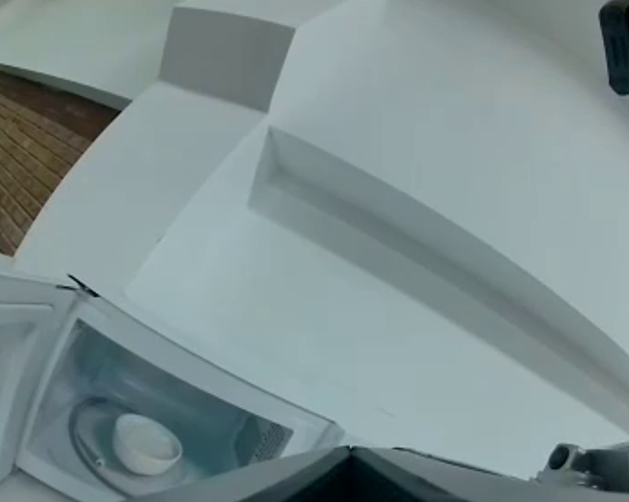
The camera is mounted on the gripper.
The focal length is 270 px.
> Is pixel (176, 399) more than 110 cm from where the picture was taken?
No
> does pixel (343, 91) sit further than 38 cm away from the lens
Yes
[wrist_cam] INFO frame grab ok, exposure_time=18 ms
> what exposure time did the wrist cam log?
The logged exposure time was 18 ms.
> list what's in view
microwave, bowl, white surfaces, brown wood, gripper parts
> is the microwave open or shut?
The microwave is open.
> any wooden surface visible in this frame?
Yes, there's a brown wooden surface at the left edge.
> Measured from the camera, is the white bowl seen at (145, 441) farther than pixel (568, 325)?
No
